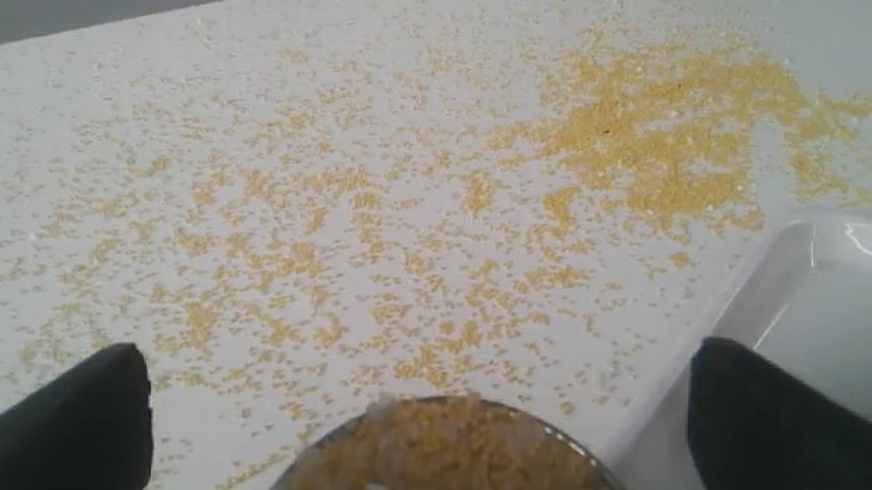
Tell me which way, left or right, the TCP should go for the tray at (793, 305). Right
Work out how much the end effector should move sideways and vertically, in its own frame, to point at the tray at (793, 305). 12.9 centimeters to the right and 4.7 centimeters down
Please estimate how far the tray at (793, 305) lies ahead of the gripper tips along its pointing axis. 11.6 centimeters
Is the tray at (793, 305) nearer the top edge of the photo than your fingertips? Yes
